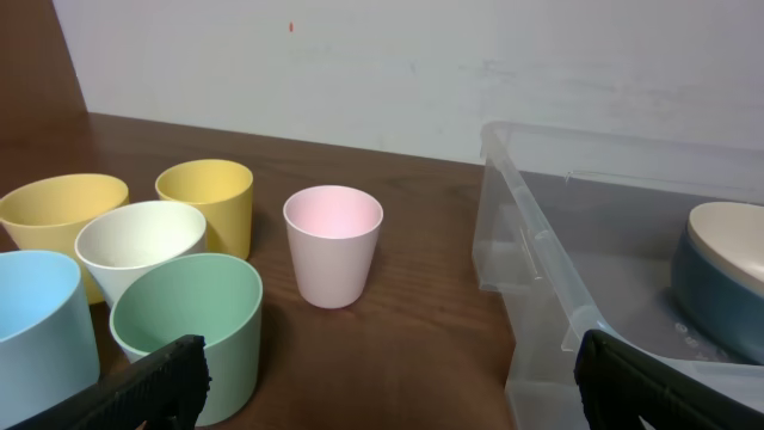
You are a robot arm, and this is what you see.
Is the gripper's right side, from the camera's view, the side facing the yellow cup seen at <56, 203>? No
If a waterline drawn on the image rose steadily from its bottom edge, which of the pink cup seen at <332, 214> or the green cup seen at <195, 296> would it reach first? The green cup
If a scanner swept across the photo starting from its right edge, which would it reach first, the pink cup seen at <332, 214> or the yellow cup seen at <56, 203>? The pink cup
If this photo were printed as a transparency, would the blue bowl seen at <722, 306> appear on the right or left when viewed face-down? Left
